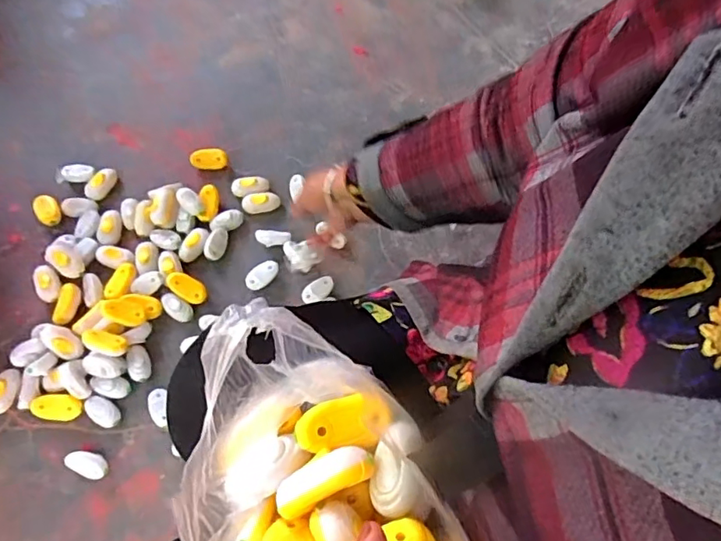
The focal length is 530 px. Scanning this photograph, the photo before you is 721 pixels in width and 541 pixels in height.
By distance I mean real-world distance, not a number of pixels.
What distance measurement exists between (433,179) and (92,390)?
58.3 cm

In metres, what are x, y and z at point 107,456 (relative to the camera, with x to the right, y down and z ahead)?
(-0.337, 0.249, 0.737)

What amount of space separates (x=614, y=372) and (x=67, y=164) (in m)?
0.960

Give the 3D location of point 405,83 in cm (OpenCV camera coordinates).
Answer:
(8.7, -35.4, 101.1)

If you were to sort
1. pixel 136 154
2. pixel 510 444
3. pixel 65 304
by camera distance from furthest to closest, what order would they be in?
pixel 136 154, pixel 65 304, pixel 510 444

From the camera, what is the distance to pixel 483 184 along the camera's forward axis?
429 millimetres

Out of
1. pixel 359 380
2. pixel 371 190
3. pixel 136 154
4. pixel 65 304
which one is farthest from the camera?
pixel 136 154

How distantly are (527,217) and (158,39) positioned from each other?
1.035 metres

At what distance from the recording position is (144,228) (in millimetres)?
867

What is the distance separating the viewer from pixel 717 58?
155 millimetres

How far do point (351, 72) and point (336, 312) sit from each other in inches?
27.79

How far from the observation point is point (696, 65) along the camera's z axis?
0.160m

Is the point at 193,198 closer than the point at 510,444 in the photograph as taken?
No

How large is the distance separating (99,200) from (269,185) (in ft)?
0.908

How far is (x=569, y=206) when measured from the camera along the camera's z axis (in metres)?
0.229

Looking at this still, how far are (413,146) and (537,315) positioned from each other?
310 mm

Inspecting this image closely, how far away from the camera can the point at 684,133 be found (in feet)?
0.525

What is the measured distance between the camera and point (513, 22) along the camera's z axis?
43.63 inches

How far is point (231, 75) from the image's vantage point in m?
1.039

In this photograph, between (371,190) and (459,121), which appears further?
(371,190)

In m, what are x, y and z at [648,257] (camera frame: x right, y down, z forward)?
(0.099, -0.004, 0.177)

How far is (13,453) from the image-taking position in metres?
0.739
